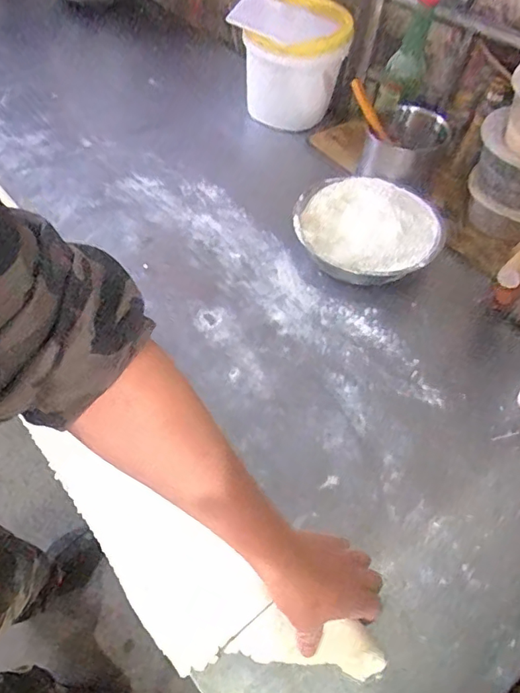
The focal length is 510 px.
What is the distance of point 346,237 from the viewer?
0.840 m

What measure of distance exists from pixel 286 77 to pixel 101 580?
4.172 feet

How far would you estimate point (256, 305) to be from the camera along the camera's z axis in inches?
30.99

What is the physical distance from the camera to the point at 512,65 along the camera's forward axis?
0.884m

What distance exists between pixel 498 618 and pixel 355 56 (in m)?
0.953

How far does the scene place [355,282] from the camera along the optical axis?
0.797m

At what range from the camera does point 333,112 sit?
3.666 ft

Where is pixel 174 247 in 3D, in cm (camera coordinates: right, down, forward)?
(-13.9, -15.6, 83.7)

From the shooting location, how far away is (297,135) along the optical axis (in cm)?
104.8

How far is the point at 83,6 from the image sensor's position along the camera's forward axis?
1.386 meters

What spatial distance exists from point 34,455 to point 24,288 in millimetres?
1334

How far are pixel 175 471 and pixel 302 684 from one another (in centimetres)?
27.7

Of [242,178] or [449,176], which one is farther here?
[242,178]

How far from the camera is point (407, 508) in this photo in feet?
1.983

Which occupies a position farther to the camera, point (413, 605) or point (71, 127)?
point (71, 127)

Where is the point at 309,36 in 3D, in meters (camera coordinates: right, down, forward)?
(0.086, -0.557, 1.010)

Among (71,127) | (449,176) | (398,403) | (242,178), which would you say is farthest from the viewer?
(242,178)

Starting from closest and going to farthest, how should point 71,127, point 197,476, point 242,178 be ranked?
point 197,476 → point 71,127 → point 242,178

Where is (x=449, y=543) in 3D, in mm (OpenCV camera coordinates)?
(216, 227, 579)

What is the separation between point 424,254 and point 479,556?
457 millimetres

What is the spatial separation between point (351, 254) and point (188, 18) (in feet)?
2.872

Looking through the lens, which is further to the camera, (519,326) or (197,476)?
(519,326)

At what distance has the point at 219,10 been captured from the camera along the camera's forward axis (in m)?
1.236
